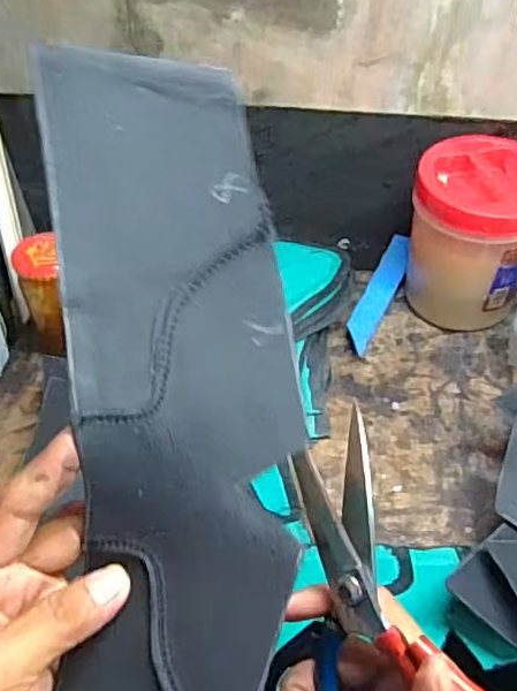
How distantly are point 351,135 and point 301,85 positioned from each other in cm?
6.8

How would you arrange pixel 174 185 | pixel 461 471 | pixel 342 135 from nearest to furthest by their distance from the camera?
pixel 174 185 < pixel 461 471 < pixel 342 135

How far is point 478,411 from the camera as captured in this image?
23.43 inches

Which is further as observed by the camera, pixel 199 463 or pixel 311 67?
pixel 311 67

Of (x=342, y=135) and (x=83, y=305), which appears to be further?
(x=342, y=135)

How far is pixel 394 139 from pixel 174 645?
1.863 ft

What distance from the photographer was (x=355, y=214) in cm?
74.7

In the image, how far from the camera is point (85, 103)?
0.853ft

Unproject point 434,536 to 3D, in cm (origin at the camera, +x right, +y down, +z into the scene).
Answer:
(13.8, 14.9, 51.1)

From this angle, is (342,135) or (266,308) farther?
(342,135)

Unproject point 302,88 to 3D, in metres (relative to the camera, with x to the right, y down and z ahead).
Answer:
(0.042, -0.242, 0.670)

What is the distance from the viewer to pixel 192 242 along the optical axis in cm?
26.0

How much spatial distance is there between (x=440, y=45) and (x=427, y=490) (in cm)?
38.8

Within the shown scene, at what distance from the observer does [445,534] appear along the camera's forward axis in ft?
1.674

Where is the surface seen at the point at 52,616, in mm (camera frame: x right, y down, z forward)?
(-76, 99, 236)

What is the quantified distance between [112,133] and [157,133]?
0.017 m

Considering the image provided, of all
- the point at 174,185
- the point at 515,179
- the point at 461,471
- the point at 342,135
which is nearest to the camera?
the point at 174,185

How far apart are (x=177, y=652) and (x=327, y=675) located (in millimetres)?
74

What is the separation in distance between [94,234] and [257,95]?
18.73 inches

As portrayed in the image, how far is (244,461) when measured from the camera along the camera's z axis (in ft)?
0.826

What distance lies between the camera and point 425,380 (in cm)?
62.6

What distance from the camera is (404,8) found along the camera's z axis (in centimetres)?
60.6

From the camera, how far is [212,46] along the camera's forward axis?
2.160 ft
